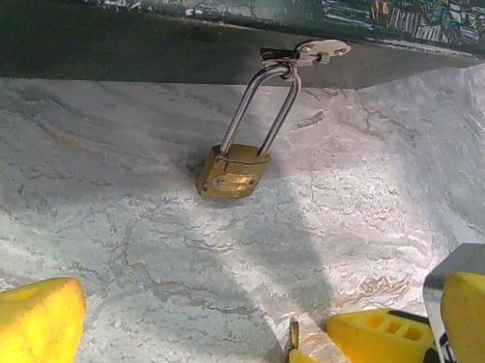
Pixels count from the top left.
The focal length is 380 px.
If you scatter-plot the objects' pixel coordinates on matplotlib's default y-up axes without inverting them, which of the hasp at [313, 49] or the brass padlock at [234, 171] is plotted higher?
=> The brass padlock.
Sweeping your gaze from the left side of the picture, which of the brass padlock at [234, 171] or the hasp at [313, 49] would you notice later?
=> The hasp.
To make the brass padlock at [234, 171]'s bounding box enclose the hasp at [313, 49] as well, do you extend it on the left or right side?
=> Right.
